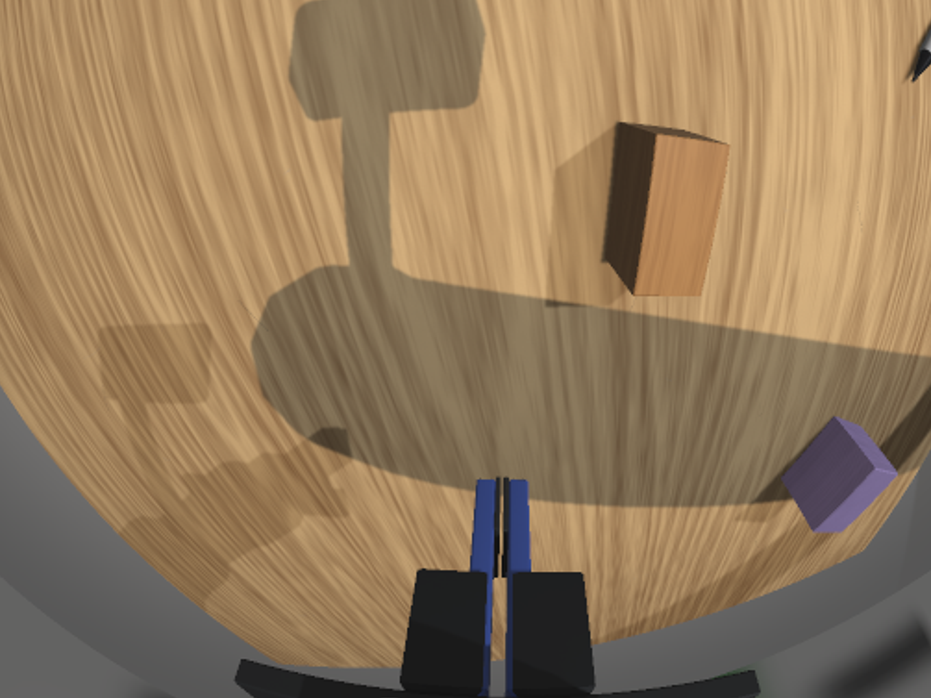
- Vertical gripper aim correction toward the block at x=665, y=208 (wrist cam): up
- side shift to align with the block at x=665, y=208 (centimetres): right 5.4
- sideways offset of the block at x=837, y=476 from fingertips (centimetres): right 23.5
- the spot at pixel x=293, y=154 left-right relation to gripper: left
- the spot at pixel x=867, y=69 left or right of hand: right
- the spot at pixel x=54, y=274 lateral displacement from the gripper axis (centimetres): left 24.4
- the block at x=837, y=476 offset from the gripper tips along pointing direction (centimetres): 9.4
